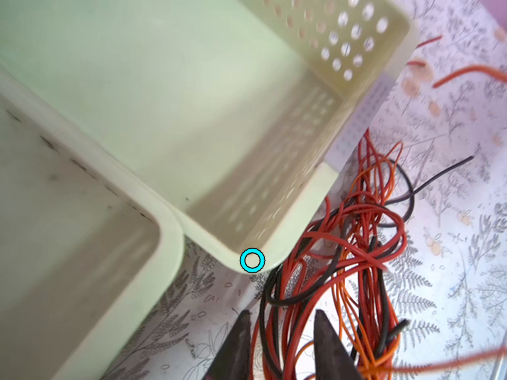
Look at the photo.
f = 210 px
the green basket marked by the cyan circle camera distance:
8.8 cm.
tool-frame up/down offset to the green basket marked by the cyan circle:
2.7 cm up.
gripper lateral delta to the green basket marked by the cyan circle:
1.2 cm left.
